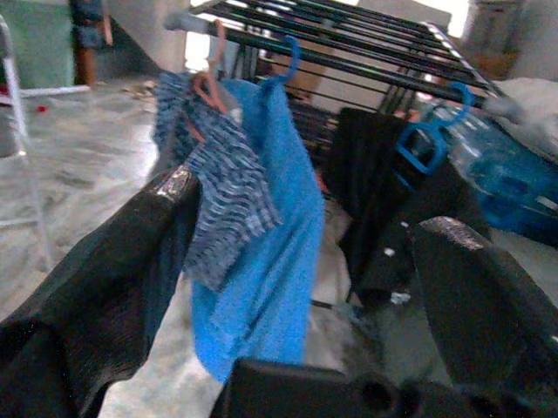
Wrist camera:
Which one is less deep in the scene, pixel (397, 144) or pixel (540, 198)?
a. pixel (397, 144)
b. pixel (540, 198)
a

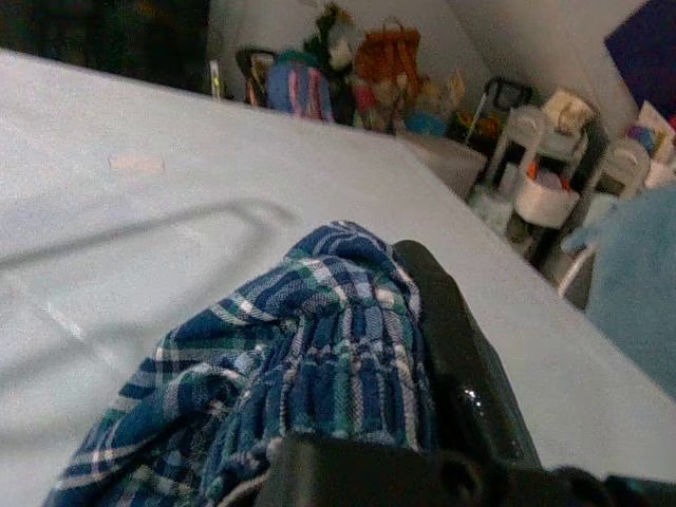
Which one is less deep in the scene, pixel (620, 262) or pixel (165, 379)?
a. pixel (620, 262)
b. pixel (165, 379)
b

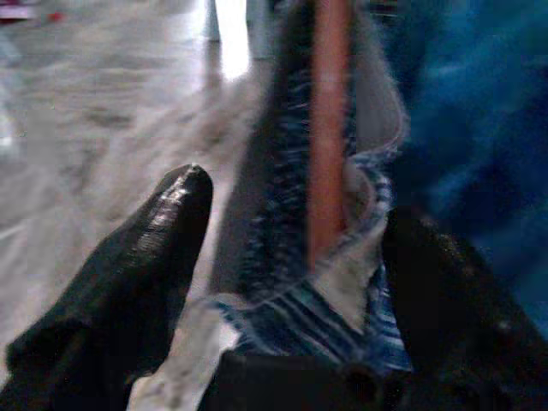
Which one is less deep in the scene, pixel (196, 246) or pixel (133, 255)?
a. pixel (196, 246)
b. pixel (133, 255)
b

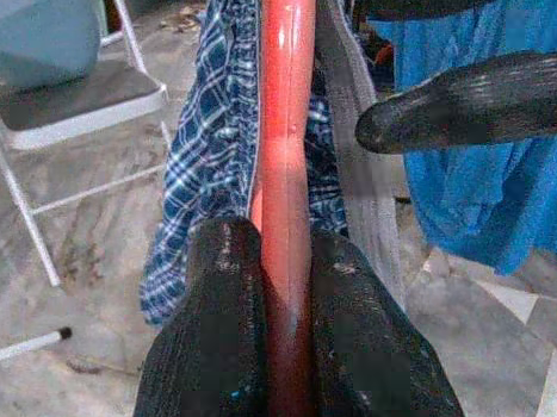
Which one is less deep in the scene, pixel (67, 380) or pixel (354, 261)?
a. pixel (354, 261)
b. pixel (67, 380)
a

